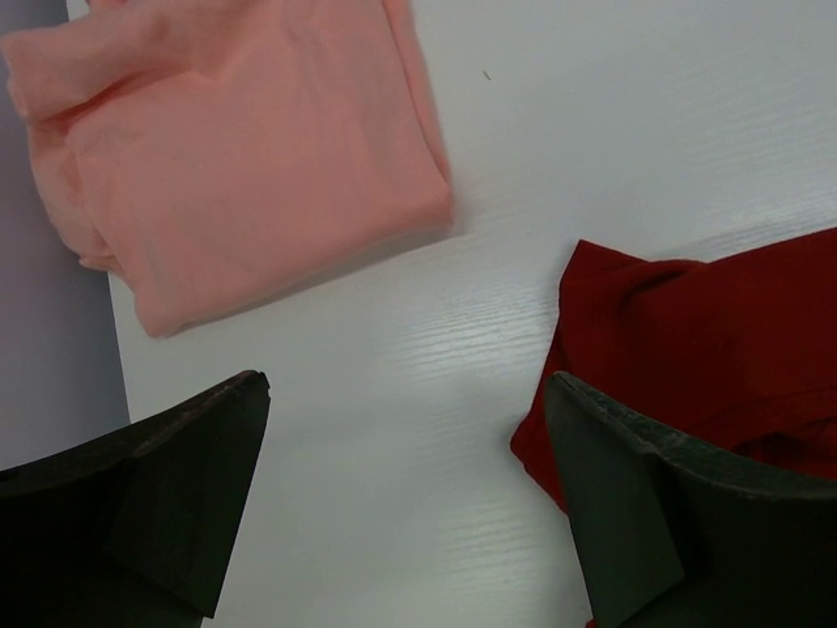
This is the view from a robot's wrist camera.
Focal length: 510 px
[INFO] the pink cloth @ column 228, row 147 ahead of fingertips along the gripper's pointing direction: 17 centimeters
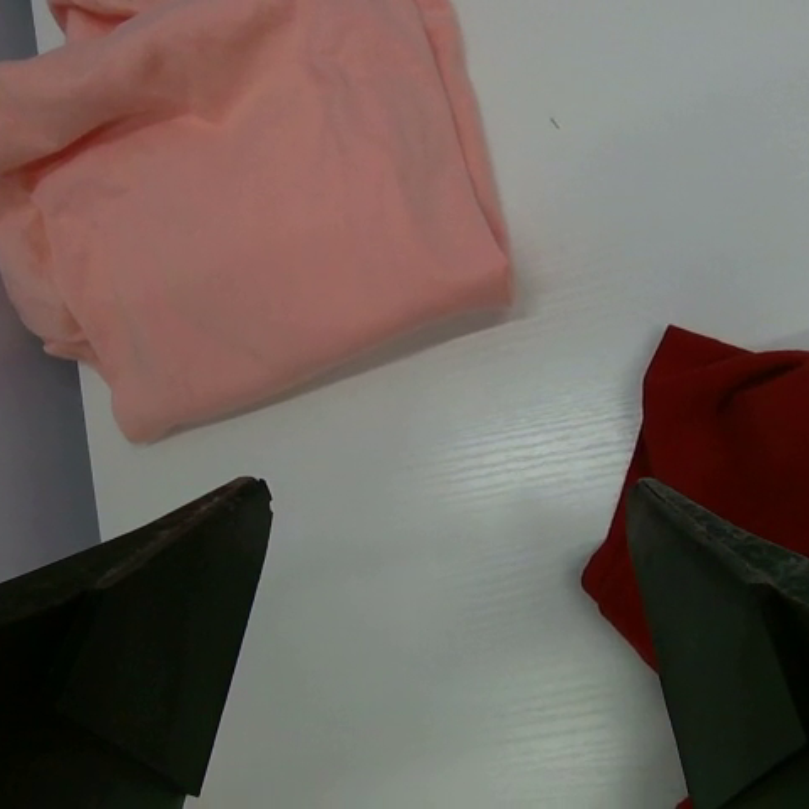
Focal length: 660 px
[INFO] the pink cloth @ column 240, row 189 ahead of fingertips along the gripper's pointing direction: 18 centimeters
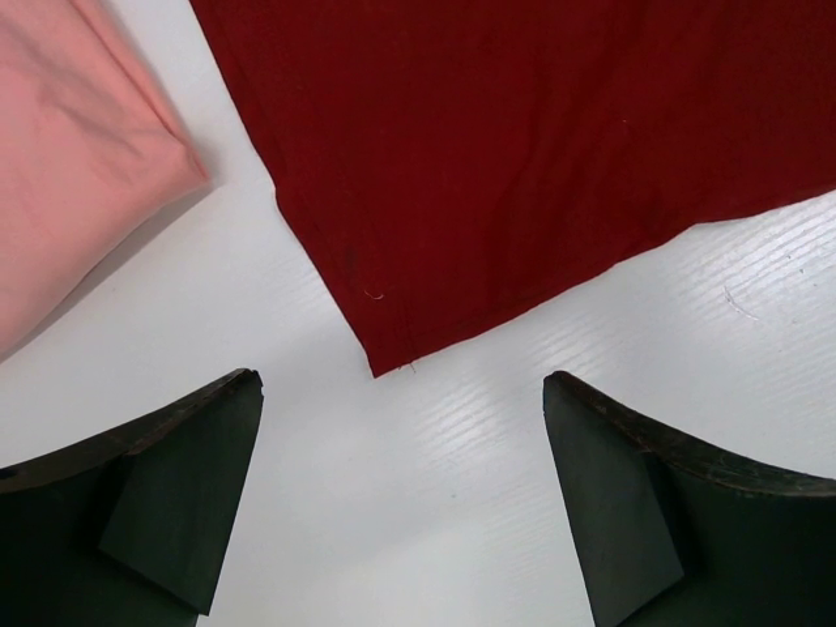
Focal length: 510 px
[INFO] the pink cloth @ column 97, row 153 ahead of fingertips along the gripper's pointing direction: 13 centimeters
